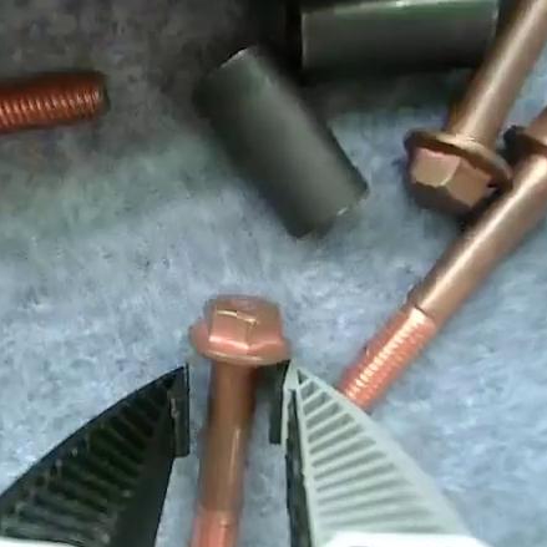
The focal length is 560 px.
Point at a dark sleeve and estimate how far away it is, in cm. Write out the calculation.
Pixel: (279, 140)
Endpoints: (218, 66), (337, 218)
Span in pixels = sqrt((337 - 218)^2 + (218 - 66)^2) = 193 px
Actual span ≈ 3.1 cm
Depth = focal length * actual span / span in pixels = 560 * 3.1 / 193 = 9.0 cm
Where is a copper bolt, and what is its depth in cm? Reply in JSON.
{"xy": [232, 413], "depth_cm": 11.0}
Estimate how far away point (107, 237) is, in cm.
11.2
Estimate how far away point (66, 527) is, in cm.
8.1
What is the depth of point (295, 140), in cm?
9.1
